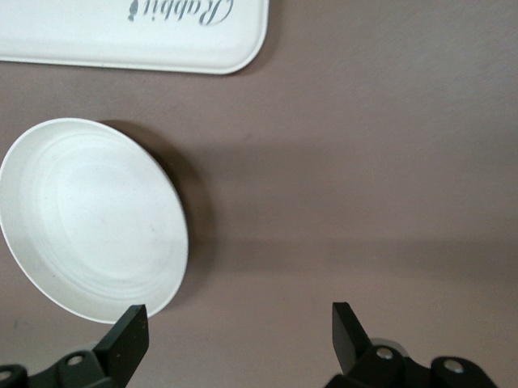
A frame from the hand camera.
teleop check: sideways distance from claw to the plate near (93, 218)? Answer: Lining my fingers up with the plate near (93, 218) takes a sideways move of 15.2 cm left.
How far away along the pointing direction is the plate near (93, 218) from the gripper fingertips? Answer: The forward offset of the plate near (93, 218) from the gripper's fingertips along the gripper's axis is 14.5 cm.
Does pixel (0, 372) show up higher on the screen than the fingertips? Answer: No.
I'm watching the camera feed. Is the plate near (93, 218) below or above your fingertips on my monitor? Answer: In the shot, the plate near (93, 218) is above the fingertips.
